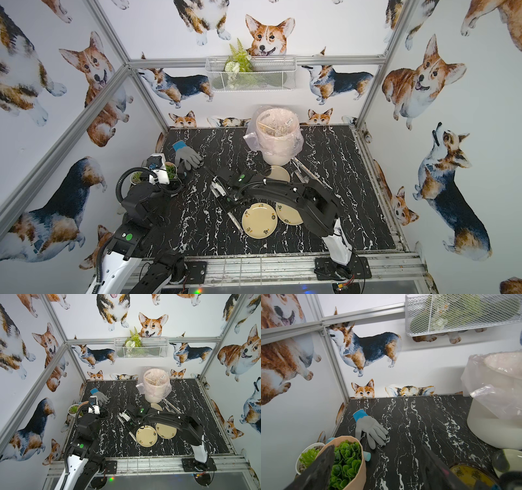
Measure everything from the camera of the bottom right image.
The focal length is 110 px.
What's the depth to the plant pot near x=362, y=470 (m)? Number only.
0.274
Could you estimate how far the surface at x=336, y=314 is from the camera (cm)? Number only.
44.6
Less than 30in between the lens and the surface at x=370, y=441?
yes
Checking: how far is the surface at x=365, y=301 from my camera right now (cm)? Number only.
43.8
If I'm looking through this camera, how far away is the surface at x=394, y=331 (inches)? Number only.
20.0
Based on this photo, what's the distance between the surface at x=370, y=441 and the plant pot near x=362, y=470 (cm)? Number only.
14.9
